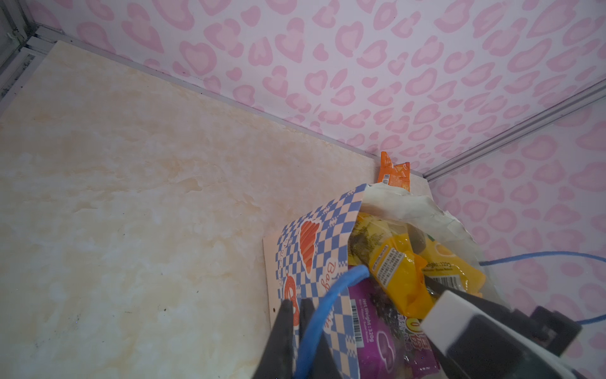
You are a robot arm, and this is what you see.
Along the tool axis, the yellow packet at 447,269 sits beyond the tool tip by 9.0cm.
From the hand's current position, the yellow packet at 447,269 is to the right.
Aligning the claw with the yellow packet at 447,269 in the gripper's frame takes 15.2cm to the right and 7.1cm down.
